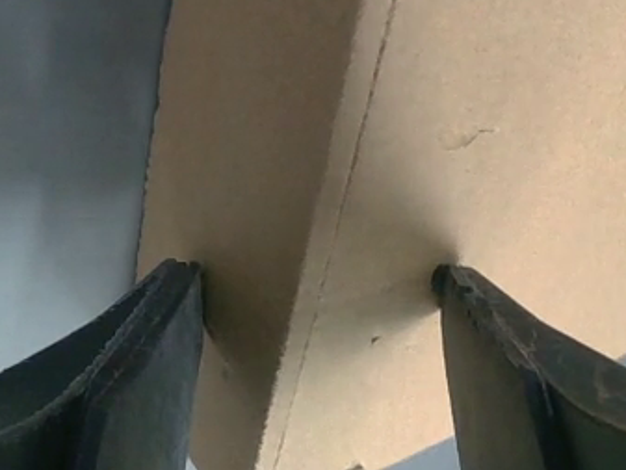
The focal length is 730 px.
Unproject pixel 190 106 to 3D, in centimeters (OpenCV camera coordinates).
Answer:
(-2.3, -2.5, 14.0)

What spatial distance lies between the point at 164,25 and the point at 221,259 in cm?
4.9

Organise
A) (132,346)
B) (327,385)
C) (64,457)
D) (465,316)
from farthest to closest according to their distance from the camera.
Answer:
(327,385)
(465,316)
(132,346)
(64,457)

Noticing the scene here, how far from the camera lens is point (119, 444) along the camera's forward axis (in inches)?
3.57

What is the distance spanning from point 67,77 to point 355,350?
0.251ft

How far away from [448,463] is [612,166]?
0.222 metres

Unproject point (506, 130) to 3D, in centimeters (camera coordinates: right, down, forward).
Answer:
(3.6, -1.9, 13.3)

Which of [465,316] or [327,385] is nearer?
[465,316]

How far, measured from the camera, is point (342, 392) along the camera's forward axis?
0.486ft

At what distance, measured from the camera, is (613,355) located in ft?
0.780

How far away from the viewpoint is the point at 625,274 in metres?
0.206

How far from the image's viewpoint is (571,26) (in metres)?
0.128

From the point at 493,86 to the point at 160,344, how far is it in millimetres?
69

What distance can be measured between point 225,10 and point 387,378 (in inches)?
3.23

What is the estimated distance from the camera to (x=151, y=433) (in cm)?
10.6

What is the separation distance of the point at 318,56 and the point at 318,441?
8.3 cm

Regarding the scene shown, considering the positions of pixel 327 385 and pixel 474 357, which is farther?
pixel 327 385

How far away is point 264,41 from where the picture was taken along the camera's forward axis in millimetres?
116

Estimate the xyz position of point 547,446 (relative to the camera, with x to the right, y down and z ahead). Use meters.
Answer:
(0.025, 0.023, 0.079)

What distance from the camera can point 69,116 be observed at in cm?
14.5

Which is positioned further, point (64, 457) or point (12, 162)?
point (12, 162)

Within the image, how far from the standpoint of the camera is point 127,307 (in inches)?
4.64

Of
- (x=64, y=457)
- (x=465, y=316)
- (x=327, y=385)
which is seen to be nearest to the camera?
(x=64, y=457)
